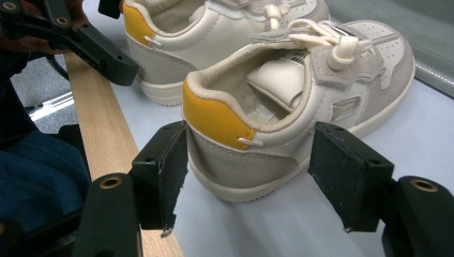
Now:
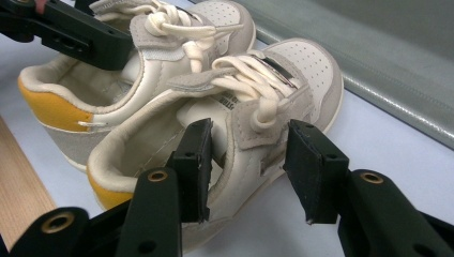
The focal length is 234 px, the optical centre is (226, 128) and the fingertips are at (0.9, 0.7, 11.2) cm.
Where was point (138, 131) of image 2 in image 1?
[218, 79]
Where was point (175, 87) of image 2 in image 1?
[256, 39]
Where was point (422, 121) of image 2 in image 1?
out of view
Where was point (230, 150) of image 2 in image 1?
[308, 83]
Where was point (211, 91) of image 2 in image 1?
[288, 44]
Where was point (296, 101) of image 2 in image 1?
[368, 58]
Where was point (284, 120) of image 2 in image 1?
[357, 71]
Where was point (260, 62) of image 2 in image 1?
[333, 29]
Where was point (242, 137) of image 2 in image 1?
[320, 72]
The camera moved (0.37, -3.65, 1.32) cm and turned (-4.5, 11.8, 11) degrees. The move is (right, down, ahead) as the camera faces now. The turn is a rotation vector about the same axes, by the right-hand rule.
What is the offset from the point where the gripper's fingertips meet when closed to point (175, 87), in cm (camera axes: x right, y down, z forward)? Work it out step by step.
Same point in image 1: (256, 39)
Lens distortion: small
With the camera's turn undone = (256, 39) rotated by (4.5, -11.8, -11) degrees = (188, 17)
Shift in y = 17 - 87 = -70 px
Pixels from centre = 17 - 128 = -111 px
Depth = (focal length · move down - pixels from centre · move ahead) / shift = (234 · (-3.65) - (-111) · 1.32) / (-70) = (-854.1 - (-146.52)) / (-70) = -707.58 / (-70) = 10.1 cm
Right of the camera = (x - centre x) · depth / focal length = (175 - 226) · 10.1 / 234 = -2.2 cm
Down from the camera = (y - centre y) · depth / focal length = (87 - 128) · 10.1 / 234 = -1.8 cm
From the fingertips = (right, down, depth) - fingertips = (-2.2, -1.8, 10.1) - (0.9, 0.7, 11.2) = (-3.1, -2.5, -1.1) cm
If I closed now, would that point be between the fingertips? no
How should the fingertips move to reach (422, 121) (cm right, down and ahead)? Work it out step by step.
Same point in image 1: out of view, so can't triangulate
Estimated depth ≈ 15.1 cm
Right of the camera ≈ 12.8 cm
Down from the camera ≈ -0.4 cm
From the fingertips = (right, down, depth) - fingertips = (12.8, -0.4, 15.1) - (0.9, 0.7, 11.2) = (11.9, -1.1, 3.9) cm
If I closed now, would that point be between the fingertips? no
